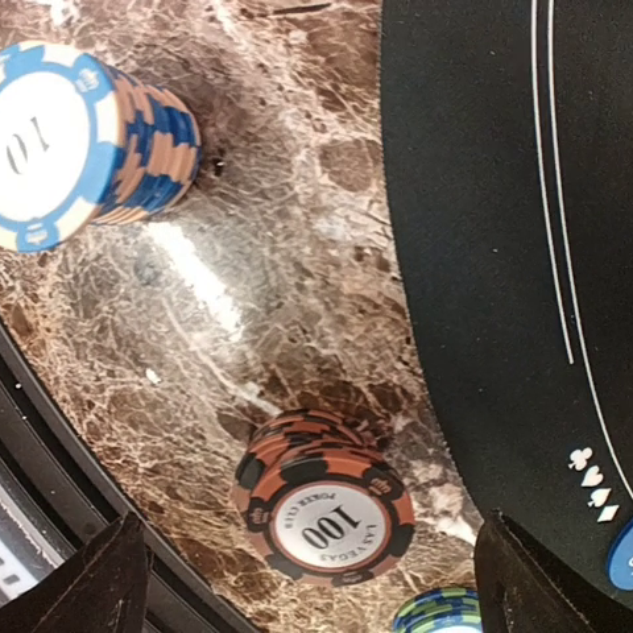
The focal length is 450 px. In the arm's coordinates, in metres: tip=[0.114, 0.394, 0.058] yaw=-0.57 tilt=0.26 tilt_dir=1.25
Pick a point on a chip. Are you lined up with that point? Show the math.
Chip: pixel (37, 141)
Going straight down, the gripper lands at: (313, 536)
Gap right in the picture ≈ -0.048 m
Gap up in the picture ≈ 0.088 m
Picture right, in the arm's axes = (cos(yaw), sin(yaw)) = (cos(-0.57), sin(-0.57)) = (0.842, -0.540)
Picture up, in the arm's axes = (-sin(yaw), cos(yaw)) = (0.540, 0.842)
Move = gap right · picture right + gap up · picture up = -0.048 · (0.842, -0.540) + 0.088 · (0.540, 0.842) = (0.007, 0.100) m
Goal = tip + move = (0.114, 0.394) + (0.007, 0.100) = (0.121, 0.494) m
Length of the move = √(0.007² + 0.100²) = 0.100 m
Lined up (within 0.02 m)? 0.100 ≥ 0.02, so no
